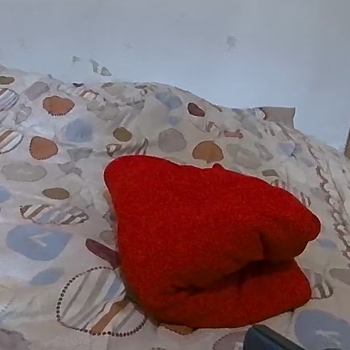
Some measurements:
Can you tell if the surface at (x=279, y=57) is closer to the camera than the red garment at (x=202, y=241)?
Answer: no
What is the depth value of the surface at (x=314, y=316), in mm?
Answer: The camera is 392 mm from the surface at (x=314, y=316).
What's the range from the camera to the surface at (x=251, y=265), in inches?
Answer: About 15.7 in from the camera.
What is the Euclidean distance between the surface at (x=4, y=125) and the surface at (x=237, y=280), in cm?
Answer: Just about 46.7 cm.
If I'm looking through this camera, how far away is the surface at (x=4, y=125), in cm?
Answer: Close to 64.8 cm.
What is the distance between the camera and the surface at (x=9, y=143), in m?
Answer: Maybe 0.639 m.
